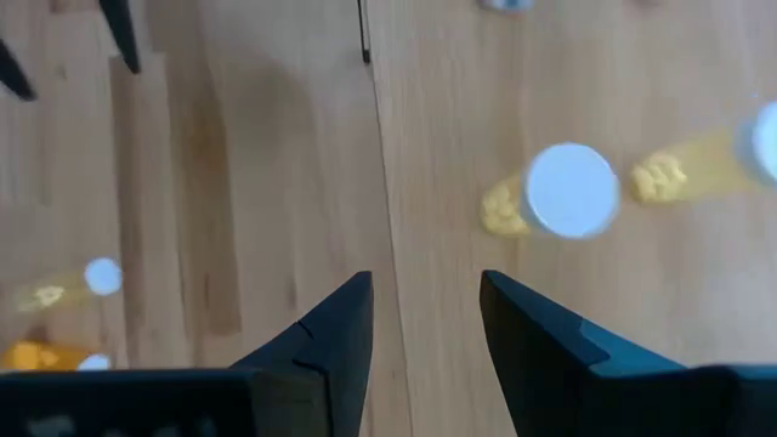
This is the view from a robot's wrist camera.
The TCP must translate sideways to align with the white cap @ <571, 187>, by 4 centimeters right.
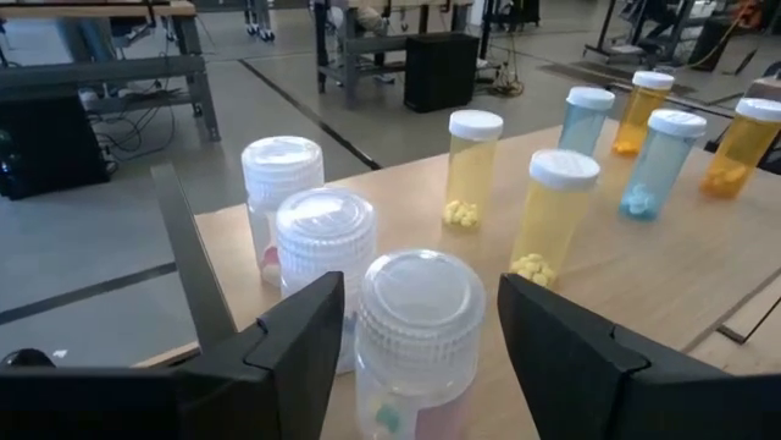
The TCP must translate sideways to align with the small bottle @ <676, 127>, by 14 centimeters right.
